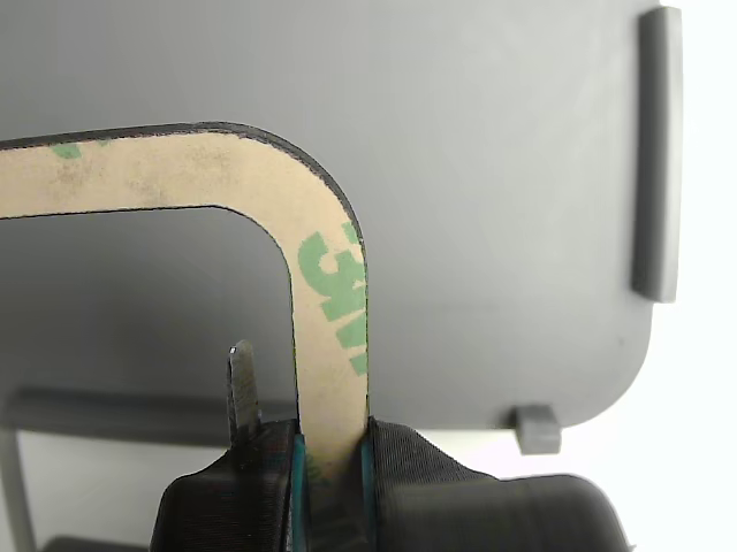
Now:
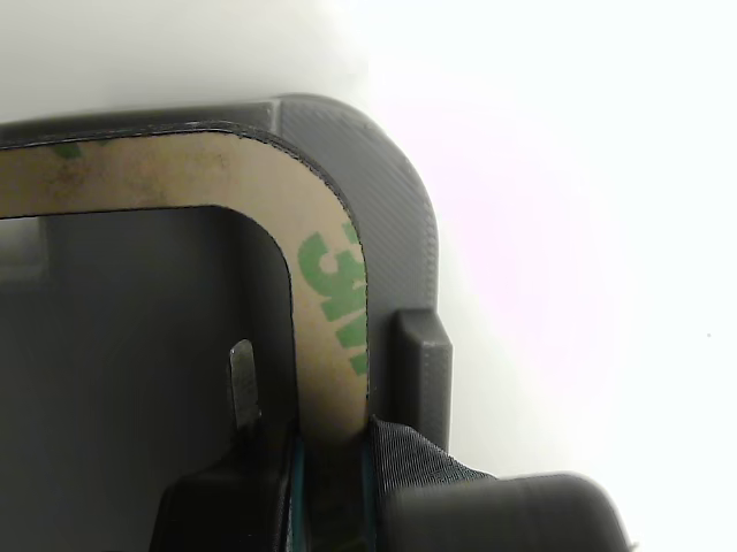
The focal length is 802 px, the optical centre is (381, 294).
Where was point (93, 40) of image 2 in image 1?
out of view
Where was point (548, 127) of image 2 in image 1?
out of view
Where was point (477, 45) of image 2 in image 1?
out of view
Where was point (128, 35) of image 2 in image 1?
out of view
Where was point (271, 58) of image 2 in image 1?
out of view
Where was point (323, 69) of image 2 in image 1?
out of view
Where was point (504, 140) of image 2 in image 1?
out of view
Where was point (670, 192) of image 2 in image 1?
out of view
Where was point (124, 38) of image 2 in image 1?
out of view
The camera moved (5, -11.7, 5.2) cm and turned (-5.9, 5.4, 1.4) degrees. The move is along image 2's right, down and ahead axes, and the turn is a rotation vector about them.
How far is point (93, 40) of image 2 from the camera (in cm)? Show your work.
In image 1: out of view, so can't triangulate
Depth by eye: about 19.5 cm
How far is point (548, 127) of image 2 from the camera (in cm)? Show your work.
In image 1: out of view, so can't triangulate
Depth by eye: about 21.1 cm
